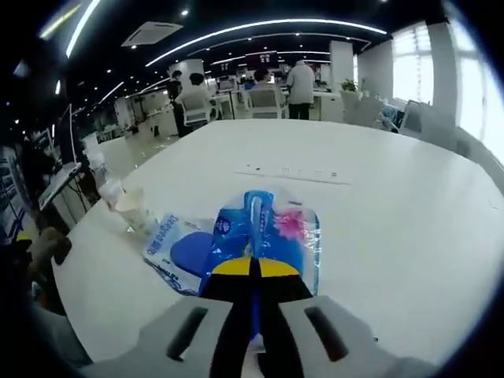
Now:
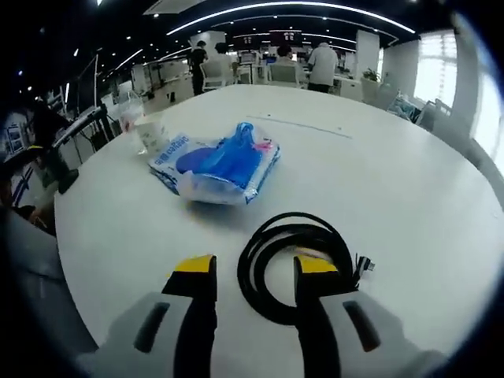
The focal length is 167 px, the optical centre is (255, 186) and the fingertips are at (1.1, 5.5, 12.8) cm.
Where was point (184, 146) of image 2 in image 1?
[174, 228]
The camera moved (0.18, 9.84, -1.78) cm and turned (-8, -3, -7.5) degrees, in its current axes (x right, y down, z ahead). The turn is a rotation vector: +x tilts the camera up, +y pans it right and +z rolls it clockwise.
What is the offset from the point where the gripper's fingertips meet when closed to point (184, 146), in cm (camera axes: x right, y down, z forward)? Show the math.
Same point in image 1: (174, 228)
Lens distortion: too large to triangulate
Depth by eye ≈ 30.2 cm
Right of the camera ≈ -13.9 cm
Down from the camera ≈ -7.9 cm
Offset = (right, down, depth) − fingertips = (-13.9, -7.9, 30.2) − (1.1, 5.5, 12.8) = (-15.0, -13.4, 17.4) cm
Between the fingers? no
